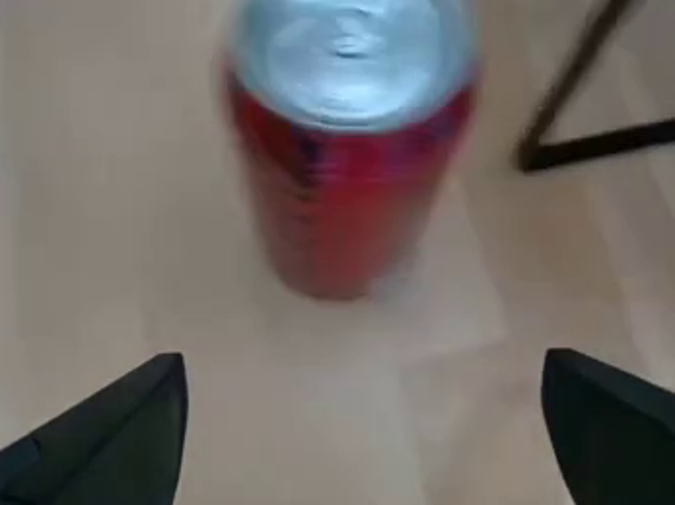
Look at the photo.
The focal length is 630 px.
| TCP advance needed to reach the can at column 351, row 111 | 4.7 cm. |
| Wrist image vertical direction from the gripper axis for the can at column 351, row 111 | Up. |
